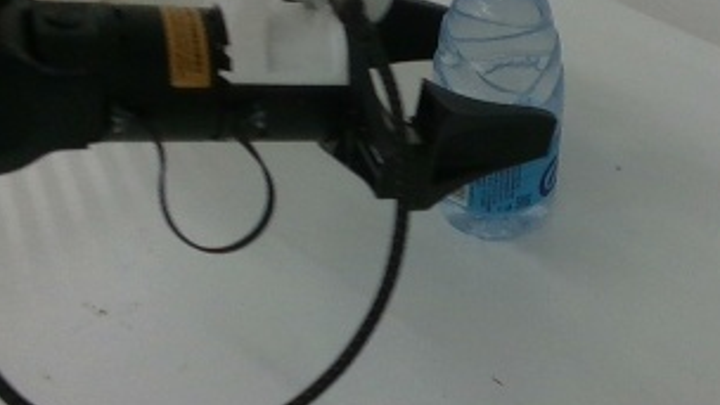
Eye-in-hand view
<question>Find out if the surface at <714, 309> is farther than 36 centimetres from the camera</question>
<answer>yes</answer>
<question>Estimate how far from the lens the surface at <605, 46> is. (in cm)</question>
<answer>69.5 centimetres</answer>
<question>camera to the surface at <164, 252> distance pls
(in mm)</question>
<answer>568 millimetres</answer>
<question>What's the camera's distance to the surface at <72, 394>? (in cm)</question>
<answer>50.1 centimetres</answer>
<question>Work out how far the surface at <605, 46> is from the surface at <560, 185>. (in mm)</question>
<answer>141 millimetres</answer>
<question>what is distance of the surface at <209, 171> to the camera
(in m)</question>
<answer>0.612 metres</answer>
